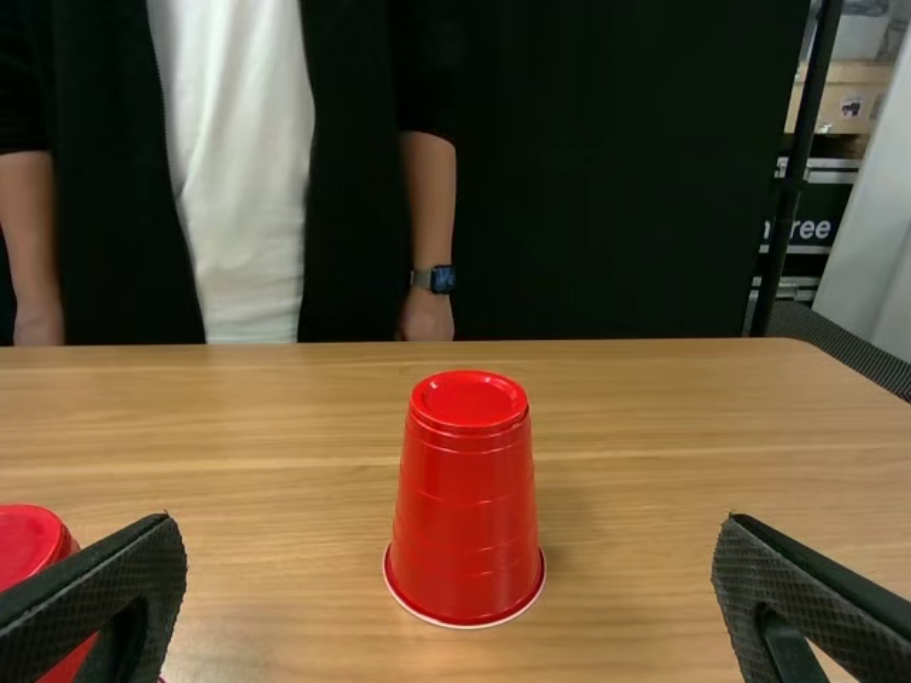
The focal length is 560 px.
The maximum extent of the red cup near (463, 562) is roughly one hundred thirty-seven millimetres.
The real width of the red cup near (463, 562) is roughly seventy-three millimetres.
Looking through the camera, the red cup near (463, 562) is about two hundred eighty-three millimetres away.
